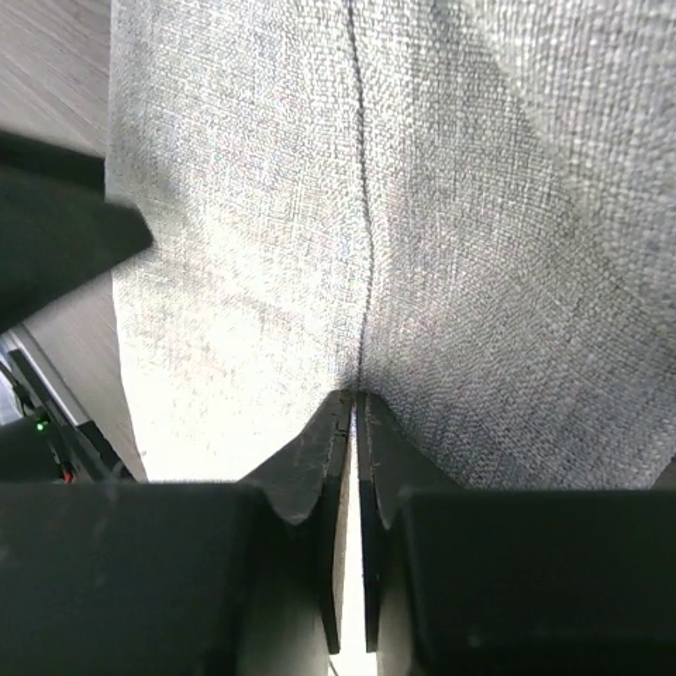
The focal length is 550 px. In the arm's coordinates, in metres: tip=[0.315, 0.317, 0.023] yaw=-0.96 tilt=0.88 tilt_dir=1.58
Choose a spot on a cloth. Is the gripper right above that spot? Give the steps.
Cloth: pixel (516, 218)
Where the gripper would land: (352, 403)
Gap right in the picture: about 0.040 m
Gap up in the picture: about 0.055 m
Picture right, in the arm's axes = (cos(yaw), sin(yaw)) = (cos(-0.96), sin(-0.96)) = (0.574, -0.819)
Picture up, in the arm's axes = (-sin(yaw), cos(yaw)) = (0.819, 0.574)
Move = gap right * picture right + gap up * picture up = 0.040 * (0.574, -0.819) + 0.055 * (0.819, 0.574) = (0.068, -0.001) m
New position = tip + move = (0.315, 0.317) + (0.068, -0.001) = (0.383, 0.316) m
Length of the move = sqrt(0.068^2 + (-0.001)^2) = 0.068 m
Lined up (within 0.02 m)? 0.068 >= 0.02, so no
